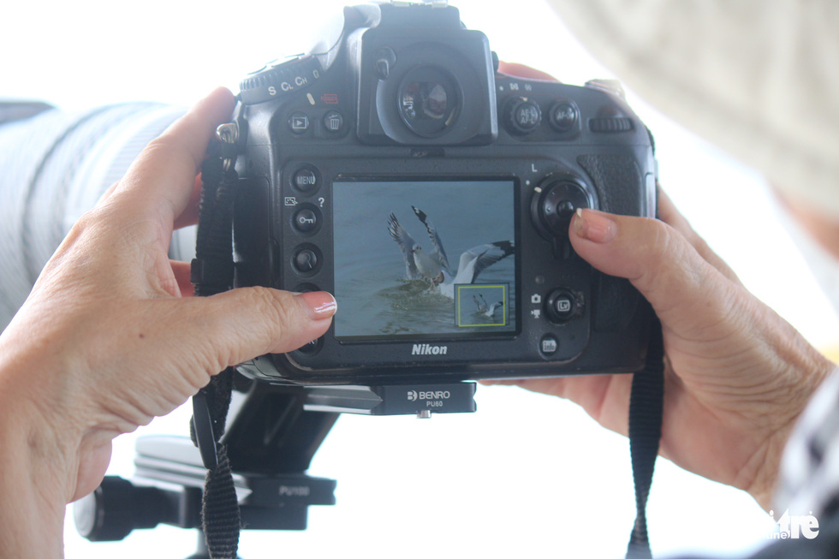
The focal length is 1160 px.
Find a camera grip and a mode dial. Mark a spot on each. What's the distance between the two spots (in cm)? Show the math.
Camera grip: pixel (620, 202), depth ≈ 43.5 cm
Mode dial: pixel (280, 80), depth ≈ 39.9 cm
Offset in the image plane ≈ 12.9 cm
Depth offset = 43.5 - 39.9 = 3.6 cm
Straight-line distance = √(offset in the image plane² + depth offset²) = √(12.9² + 3.6²) = 13.4 cm
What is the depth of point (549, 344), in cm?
42.4
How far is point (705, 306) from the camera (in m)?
0.43
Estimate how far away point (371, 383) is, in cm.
40.8
